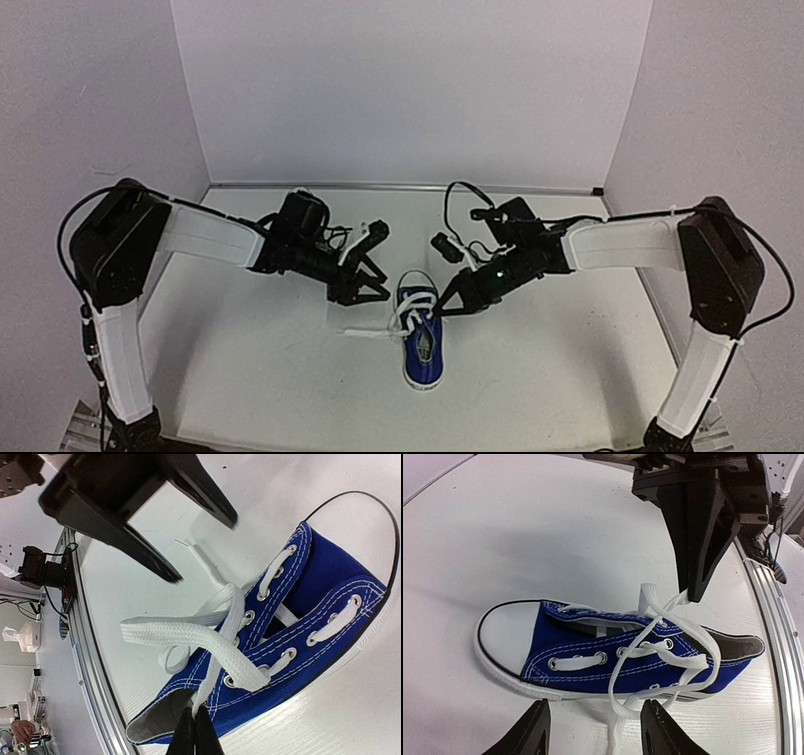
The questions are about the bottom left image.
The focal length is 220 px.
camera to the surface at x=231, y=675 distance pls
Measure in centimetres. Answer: That's 8.0 centimeters.
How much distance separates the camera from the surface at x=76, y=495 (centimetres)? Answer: Roughly 9.7 centimeters from the viewpoint.
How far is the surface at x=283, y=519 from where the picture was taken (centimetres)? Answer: Approximately 17.1 centimeters.
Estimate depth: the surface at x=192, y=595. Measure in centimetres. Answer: It's roughly 22.8 centimeters from the lens.
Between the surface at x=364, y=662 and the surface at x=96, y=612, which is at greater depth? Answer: It would be the surface at x=96, y=612.
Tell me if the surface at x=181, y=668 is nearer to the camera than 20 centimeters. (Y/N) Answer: Y
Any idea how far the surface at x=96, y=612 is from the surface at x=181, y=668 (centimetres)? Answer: Approximately 29.2 centimeters.
